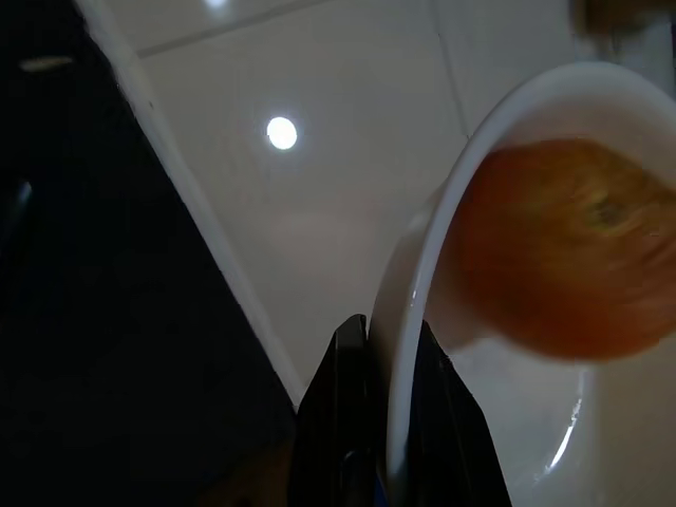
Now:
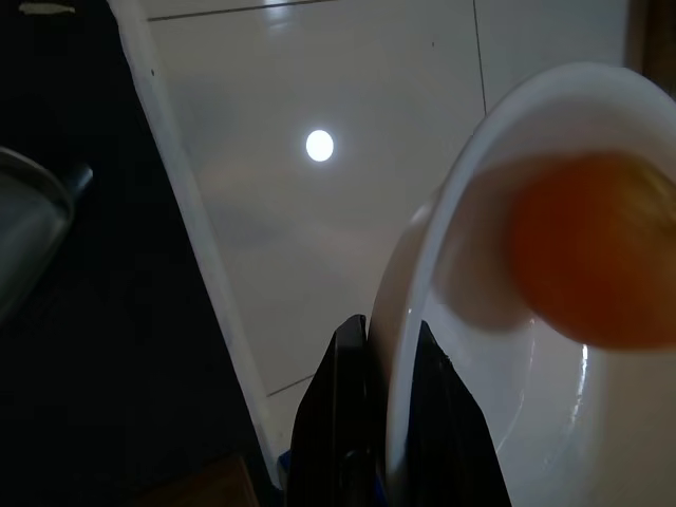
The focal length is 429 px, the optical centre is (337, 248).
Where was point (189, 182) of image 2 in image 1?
[204, 204]
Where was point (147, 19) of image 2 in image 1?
[137, 55]
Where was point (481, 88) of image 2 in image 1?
[450, 68]
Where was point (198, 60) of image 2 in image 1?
[191, 87]
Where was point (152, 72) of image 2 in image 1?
[151, 105]
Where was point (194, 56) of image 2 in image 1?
[187, 83]
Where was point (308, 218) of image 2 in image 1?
[319, 217]
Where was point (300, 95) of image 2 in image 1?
[291, 103]
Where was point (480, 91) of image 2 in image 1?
[449, 71]
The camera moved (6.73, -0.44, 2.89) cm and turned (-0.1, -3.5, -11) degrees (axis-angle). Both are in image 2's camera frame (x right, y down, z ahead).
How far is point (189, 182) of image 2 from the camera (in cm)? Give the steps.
In image 1: (204, 204)
Lens distortion: small
Corrected for the turn = (204, 204) rotated by (0.1, 3.5, 11) degrees = (243, 182)
Shift in x = 243 - 189 = 54 px
Pixels from centre = 243 - 337 = -94 px
Depth = (focal length * move right - pixels from centre * move ahead) / shift = (429 * 6.73 - (-94) * 2.89) / 54 = (2887.17 - (-271.66)) / 54 = 3158.83 / 54 = 58.5 cm
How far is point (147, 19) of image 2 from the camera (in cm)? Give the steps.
In image 1: (137, 55)
Lens distortion: small
Corrected for the turn = (137, 55) rotated by (0.1, 3.5, 11) degrees = (207, 27)
Shift in x = 207 - 147 = 60 px
Pixels from centre = 207 - 337 = -130 px
Depth = (focal length * move right - pixels from centre * move ahead) / shift = (429 * 6.73 - (-130) * 2.89) / 60 = (2887.17 - (-375.7)) / 60 = 3262.87 / 60 = 54.4 cm
